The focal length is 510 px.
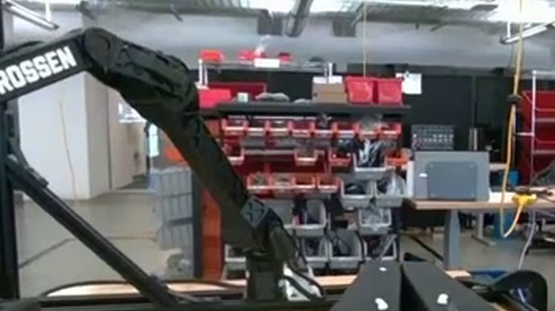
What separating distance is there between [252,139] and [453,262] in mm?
1202

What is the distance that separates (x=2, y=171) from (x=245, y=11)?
4475mm

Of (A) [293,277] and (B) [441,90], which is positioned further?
(B) [441,90]

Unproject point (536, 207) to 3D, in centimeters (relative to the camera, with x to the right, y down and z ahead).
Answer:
(119.7, 23.8, 221.8)

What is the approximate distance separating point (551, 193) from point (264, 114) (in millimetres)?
1454

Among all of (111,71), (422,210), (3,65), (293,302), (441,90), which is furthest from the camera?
(441,90)

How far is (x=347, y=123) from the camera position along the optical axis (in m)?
2.317

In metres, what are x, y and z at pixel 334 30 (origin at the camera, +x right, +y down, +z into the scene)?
(0.560, -1.191, 4.941)

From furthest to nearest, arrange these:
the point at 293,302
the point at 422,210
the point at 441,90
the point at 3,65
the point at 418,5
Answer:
the point at 418,5 → the point at 441,90 → the point at 422,210 → the point at 293,302 → the point at 3,65

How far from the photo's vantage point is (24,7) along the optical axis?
485.1 centimetres

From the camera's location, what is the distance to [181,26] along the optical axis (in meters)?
5.027

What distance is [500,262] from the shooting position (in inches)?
115.77

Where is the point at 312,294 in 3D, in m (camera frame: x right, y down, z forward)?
(0.054, 0.210, 0.764)

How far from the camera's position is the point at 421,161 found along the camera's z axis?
2274 mm

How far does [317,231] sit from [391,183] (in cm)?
41.0

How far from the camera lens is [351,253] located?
7.432 feet

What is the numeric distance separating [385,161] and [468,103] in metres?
2.169

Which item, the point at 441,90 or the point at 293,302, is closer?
the point at 293,302

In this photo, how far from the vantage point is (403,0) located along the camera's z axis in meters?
4.648

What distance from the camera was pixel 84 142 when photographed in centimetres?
470.2

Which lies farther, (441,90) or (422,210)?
(441,90)

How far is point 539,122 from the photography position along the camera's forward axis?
10.100 feet

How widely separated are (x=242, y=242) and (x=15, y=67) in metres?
0.362
